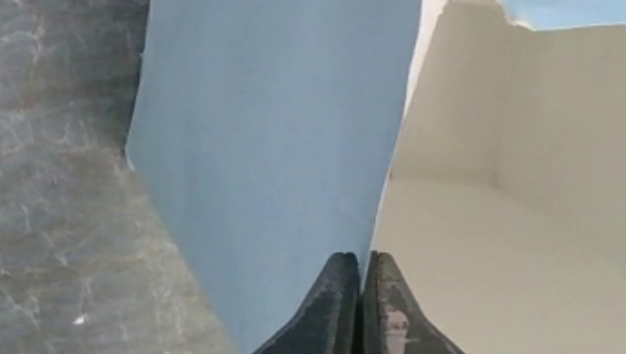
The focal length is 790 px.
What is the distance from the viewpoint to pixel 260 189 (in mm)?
203

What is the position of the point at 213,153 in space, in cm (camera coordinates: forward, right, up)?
(24.4, -3.0, 0.7)

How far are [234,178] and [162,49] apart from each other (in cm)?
11.6

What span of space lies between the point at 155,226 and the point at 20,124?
0.08m

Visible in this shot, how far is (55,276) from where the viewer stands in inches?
14.81

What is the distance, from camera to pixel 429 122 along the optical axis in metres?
0.37

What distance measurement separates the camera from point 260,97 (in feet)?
0.69

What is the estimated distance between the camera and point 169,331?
407 millimetres

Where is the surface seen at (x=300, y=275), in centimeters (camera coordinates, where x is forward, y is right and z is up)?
(17.5, -0.2, -2.2)

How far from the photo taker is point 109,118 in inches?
14.30

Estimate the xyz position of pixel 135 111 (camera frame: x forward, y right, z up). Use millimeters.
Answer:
(358, -79, 29)

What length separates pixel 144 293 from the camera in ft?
1.30

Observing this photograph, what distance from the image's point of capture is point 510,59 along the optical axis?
1.182ft

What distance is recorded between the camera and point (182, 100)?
0.28 metres
